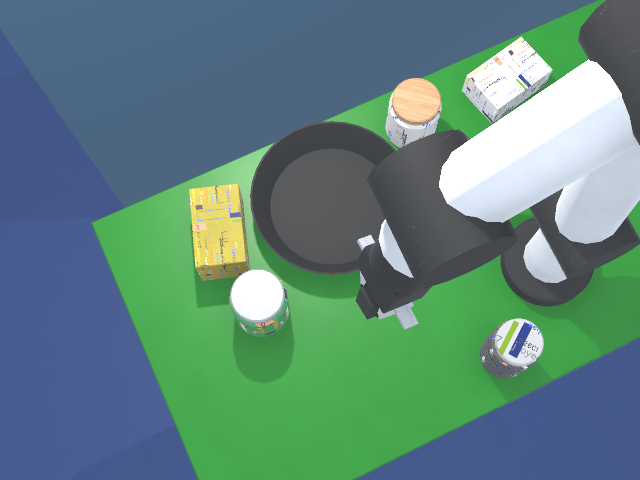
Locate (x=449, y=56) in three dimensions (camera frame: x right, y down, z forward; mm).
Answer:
(342, -484, 2200)

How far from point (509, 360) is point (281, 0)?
873mm

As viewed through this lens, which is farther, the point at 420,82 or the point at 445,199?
the point at 420,82

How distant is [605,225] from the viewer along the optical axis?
3.002 feet

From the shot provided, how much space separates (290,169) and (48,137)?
123.4 cm

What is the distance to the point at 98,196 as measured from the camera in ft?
7.318

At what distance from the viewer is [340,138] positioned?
50.20 inches

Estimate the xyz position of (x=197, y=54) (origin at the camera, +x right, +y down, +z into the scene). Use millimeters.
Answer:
(-242, -366, 1645)

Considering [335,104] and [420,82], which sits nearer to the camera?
[420,82]

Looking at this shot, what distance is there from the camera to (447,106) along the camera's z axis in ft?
4.310

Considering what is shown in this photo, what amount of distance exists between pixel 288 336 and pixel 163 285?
0.200m

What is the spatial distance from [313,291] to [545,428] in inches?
41.93

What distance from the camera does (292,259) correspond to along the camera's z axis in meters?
1.207

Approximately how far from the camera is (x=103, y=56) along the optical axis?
1.511 meters

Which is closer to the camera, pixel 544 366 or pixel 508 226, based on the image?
pixel 508 226

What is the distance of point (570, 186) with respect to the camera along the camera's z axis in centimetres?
88.7

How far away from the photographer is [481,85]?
1266 mm
